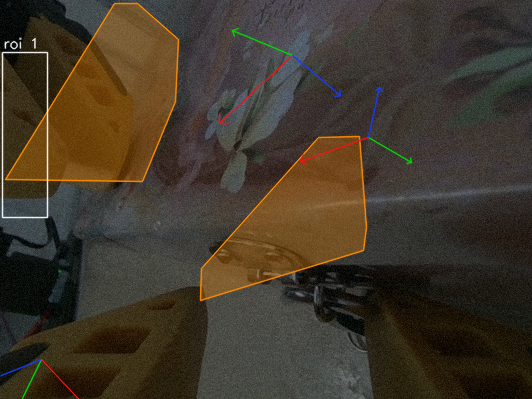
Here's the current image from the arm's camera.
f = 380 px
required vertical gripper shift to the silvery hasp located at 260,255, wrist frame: 1 in up
